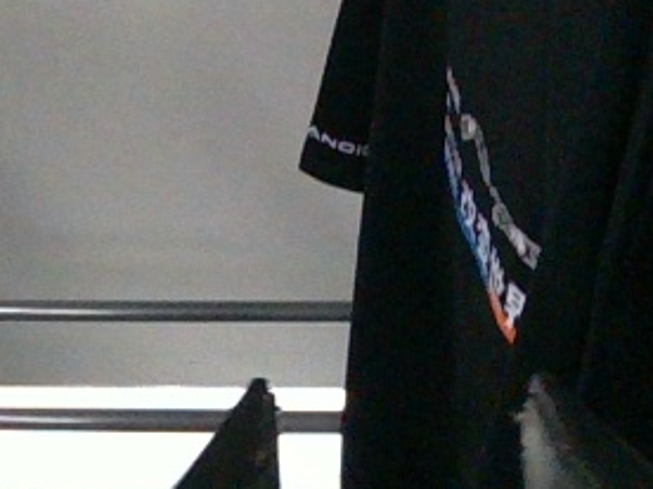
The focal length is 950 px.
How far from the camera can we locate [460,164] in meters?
0.542

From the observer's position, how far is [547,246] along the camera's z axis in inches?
11.38

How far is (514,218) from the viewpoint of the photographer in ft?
1.488

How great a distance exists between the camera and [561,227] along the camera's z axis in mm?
281
